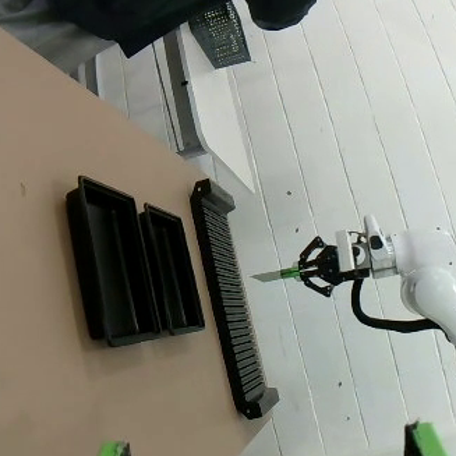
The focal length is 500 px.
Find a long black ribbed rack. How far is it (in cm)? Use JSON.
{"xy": [209, 201], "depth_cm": 100.8}
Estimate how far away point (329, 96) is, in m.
2.171
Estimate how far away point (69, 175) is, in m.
0.534
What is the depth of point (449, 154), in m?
2.049
